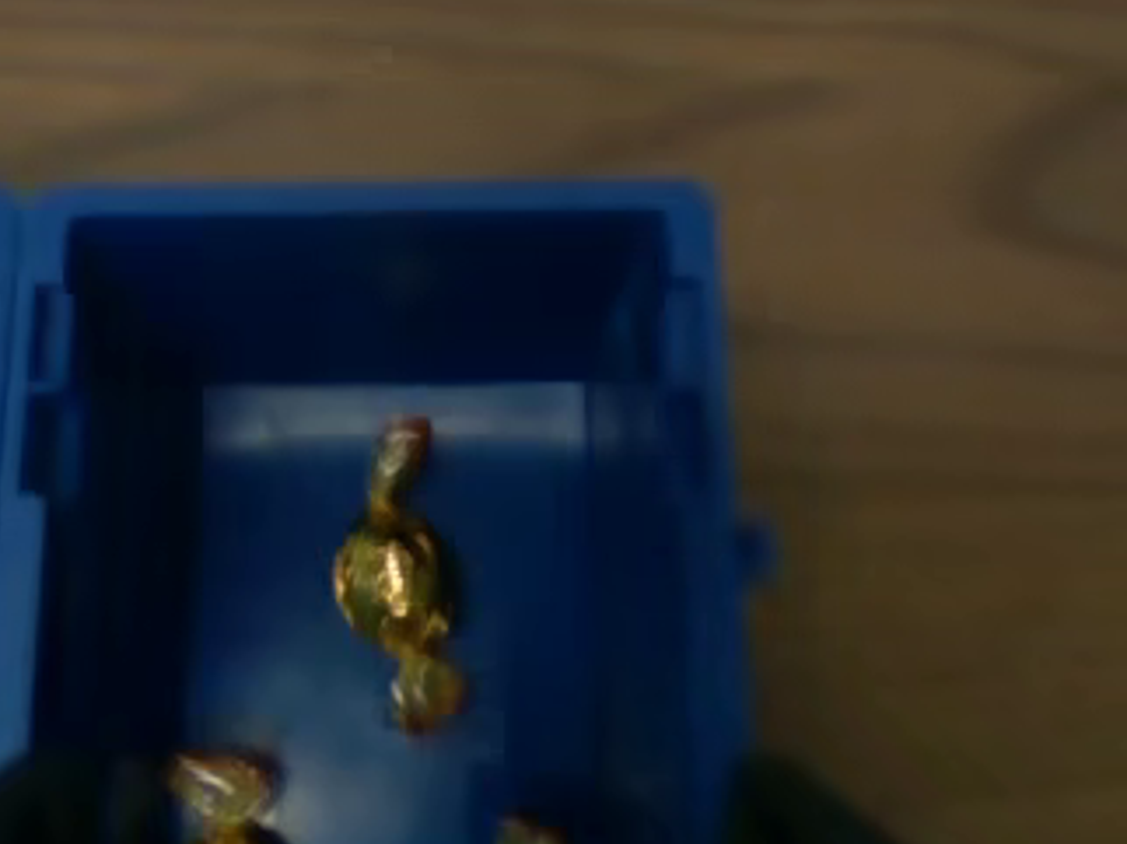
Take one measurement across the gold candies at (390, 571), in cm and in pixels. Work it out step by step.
Real size ≈ 5.6 cm
Edges: (375, 449), (411, 734)
Size in pixels = sqrt((411 - 375)^2 + (734 - 449)^2) = 287 px
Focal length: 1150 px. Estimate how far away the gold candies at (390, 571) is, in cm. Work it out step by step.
Distance = focal length * real size / size in pixels = 1150 * 5.6 / 287 = 22.4 cm
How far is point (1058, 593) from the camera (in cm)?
23.1
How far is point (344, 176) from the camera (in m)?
0.256
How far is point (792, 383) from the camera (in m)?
0.242
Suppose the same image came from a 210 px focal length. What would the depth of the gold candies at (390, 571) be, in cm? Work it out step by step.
Distance = focal length * real size / size in pixels = 210 * 5.6 / 287 = 4.1 cm
